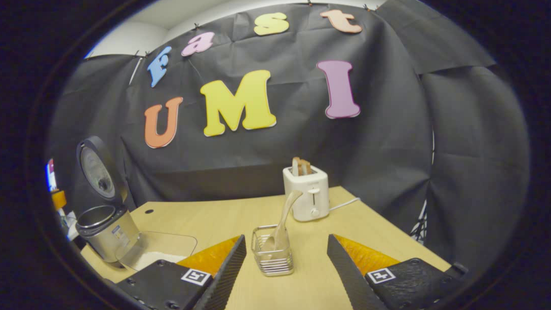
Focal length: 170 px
What distance separates the spot at pixel (350,130) from the camera? [cm] Reply in plain English. Answer: That's 67.7 centimeters.
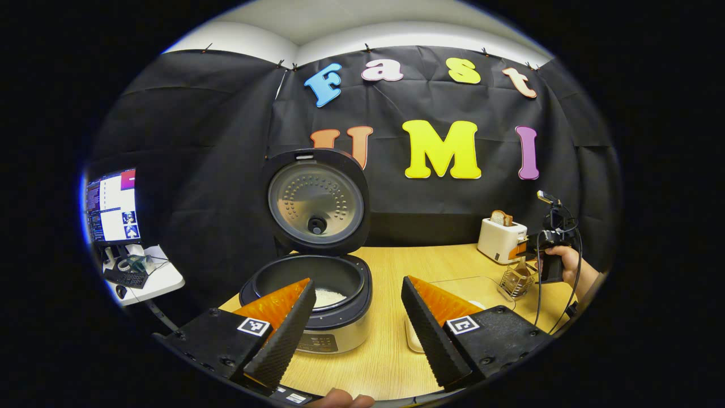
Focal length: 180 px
What distance separates the toaster at (501,239) from the camera? [cm] Reply in plain English. Answer: That's 48.9 centimeters.
